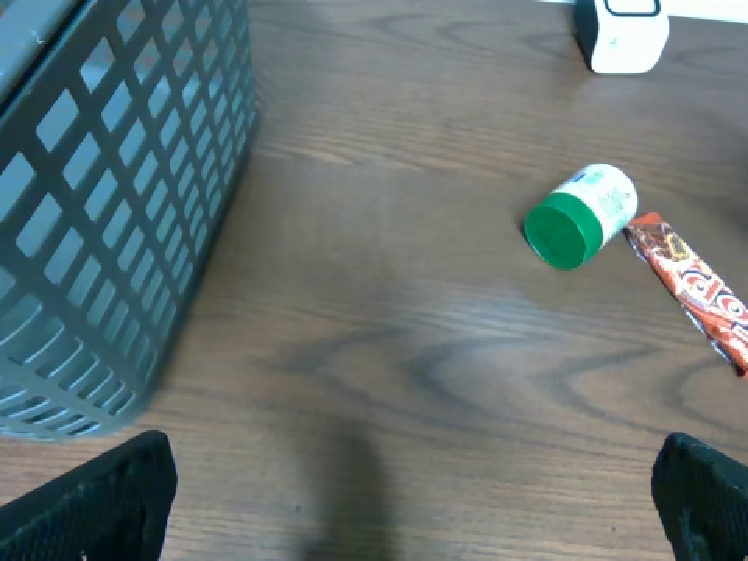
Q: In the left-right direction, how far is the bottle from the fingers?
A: 14.8 centimeters to the right
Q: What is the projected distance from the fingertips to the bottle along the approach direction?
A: About 33.3 centimeters
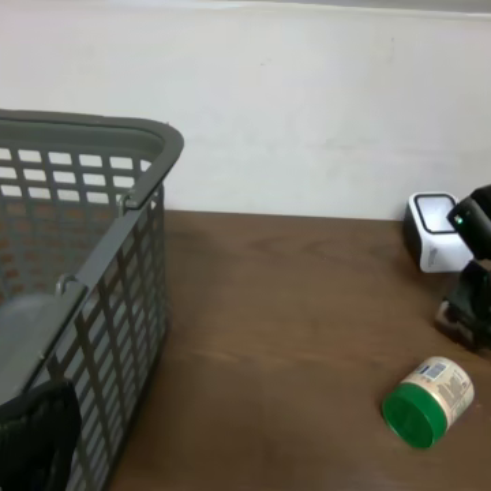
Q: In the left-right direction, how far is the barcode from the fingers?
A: 16.1 centimeters to the right
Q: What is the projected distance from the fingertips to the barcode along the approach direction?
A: About 30.4 centimeters
